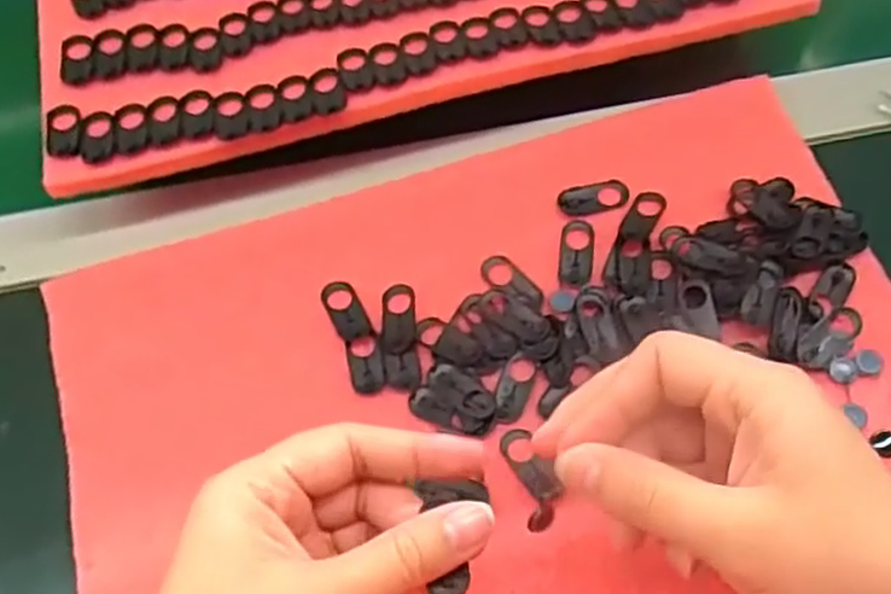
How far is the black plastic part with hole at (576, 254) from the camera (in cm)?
35.4
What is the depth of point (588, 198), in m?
0.36
